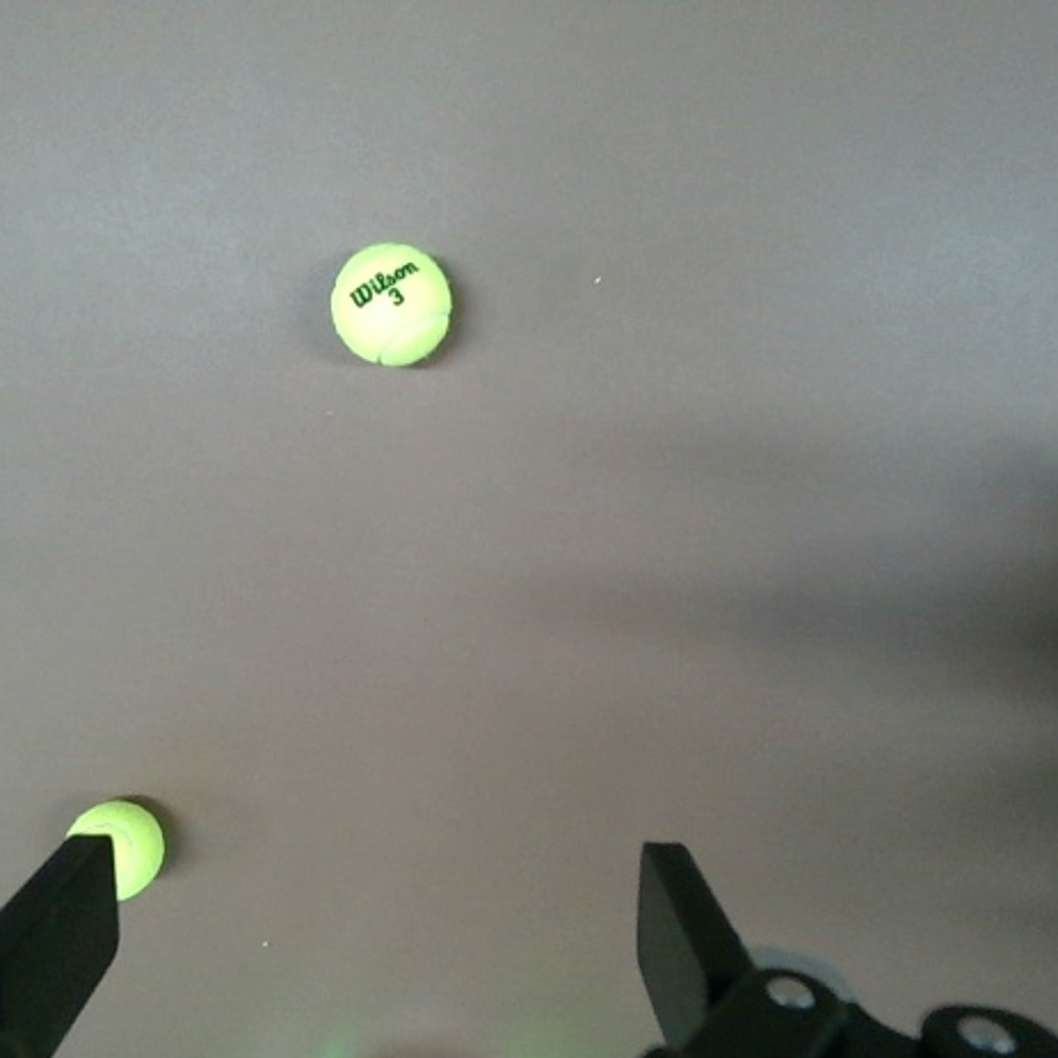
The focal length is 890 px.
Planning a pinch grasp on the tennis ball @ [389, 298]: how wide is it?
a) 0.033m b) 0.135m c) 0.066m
c
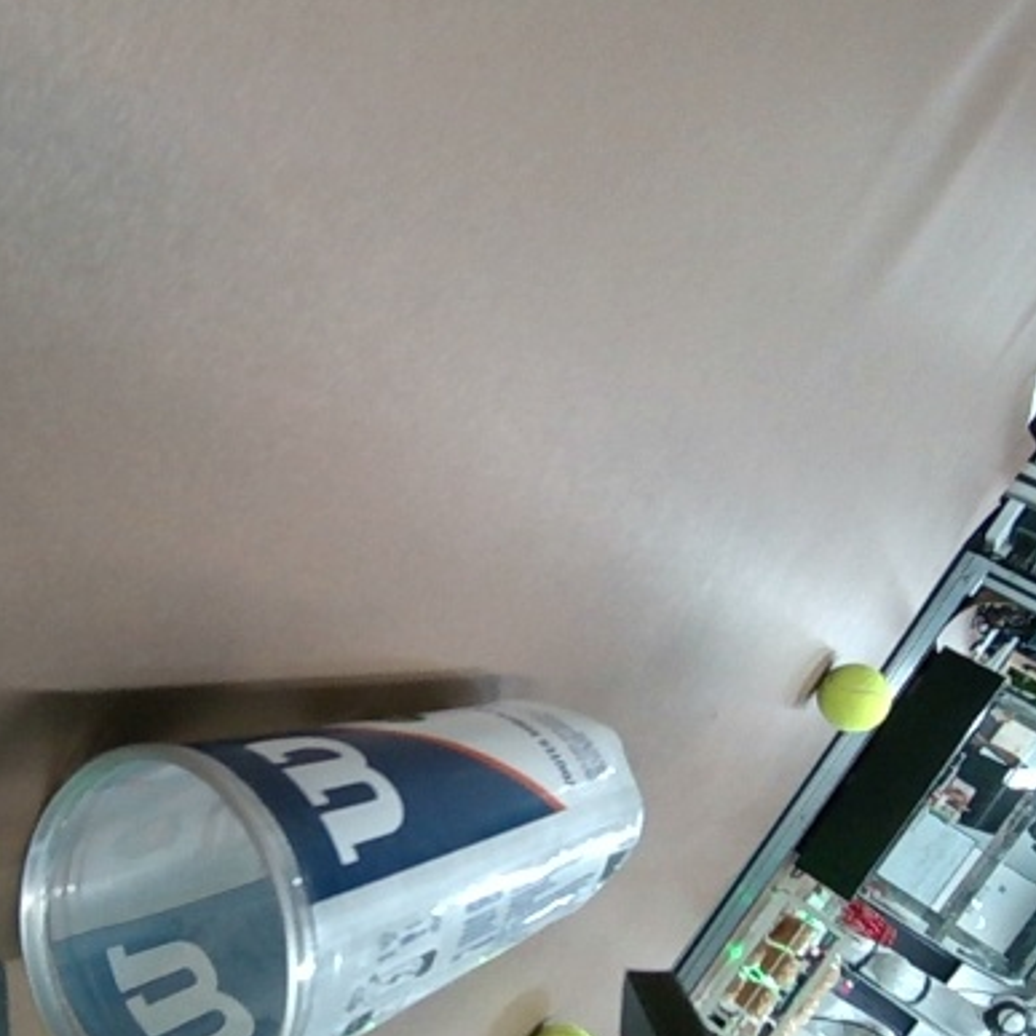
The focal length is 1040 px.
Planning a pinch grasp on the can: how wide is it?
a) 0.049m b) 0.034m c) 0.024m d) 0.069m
d
